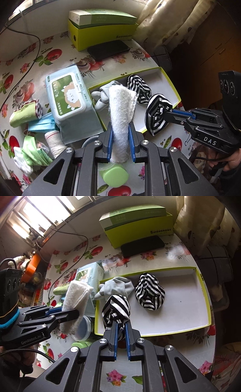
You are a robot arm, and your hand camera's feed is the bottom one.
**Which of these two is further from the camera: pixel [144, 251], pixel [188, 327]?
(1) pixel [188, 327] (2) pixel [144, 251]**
(2) pixel [144, 251]

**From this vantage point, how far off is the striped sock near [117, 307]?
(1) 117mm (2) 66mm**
(1) 117mm

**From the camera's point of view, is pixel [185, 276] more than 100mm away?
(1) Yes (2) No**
(1) Yes

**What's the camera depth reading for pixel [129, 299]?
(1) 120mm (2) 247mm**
(2) 247mm

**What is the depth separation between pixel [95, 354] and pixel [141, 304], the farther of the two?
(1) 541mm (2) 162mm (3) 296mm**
(2) 162mm

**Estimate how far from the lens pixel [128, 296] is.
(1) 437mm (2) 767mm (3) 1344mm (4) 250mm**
(4) 250mm

